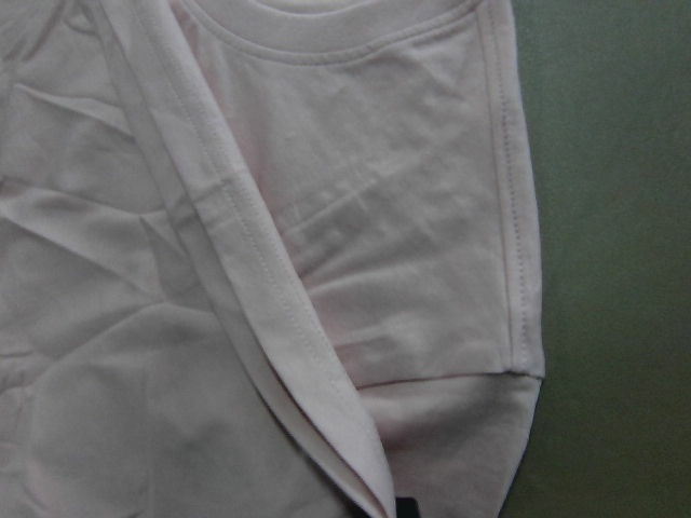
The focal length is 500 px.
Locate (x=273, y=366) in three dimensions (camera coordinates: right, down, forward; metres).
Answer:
(-0.024, 0.036, 0.165)

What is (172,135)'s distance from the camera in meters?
0.196

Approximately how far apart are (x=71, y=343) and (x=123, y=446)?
0.045 m

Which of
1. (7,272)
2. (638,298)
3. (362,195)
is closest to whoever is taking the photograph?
(638,298)

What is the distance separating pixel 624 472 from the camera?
0.465 ft

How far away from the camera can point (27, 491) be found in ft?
0.608

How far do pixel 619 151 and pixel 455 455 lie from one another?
4.28 inches

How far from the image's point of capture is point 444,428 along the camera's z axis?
0.155 metres

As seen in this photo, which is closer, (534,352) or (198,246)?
(534,352)

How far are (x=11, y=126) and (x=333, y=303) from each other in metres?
0.170

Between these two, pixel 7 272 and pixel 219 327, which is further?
pixel 7 272

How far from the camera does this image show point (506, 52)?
172 millimetres

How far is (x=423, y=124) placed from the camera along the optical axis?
6.89 inches

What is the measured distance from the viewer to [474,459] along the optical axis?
0.152 meters

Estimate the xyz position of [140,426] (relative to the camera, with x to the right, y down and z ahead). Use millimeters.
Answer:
(-74, 61, 180)

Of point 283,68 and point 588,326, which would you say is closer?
point 588,326

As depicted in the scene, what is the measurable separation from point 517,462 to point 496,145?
101 millimetres

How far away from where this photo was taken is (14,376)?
197 mm

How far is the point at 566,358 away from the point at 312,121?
0.388 ft

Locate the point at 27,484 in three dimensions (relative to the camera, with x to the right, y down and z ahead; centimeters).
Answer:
(-12.0, 8.5, 18.6)

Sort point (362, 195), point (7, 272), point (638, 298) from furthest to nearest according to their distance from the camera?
point (7, 272) > point (362, 195) > point (638, 298)

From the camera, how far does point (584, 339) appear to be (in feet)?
0.495

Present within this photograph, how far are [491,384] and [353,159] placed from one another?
89 millimetres
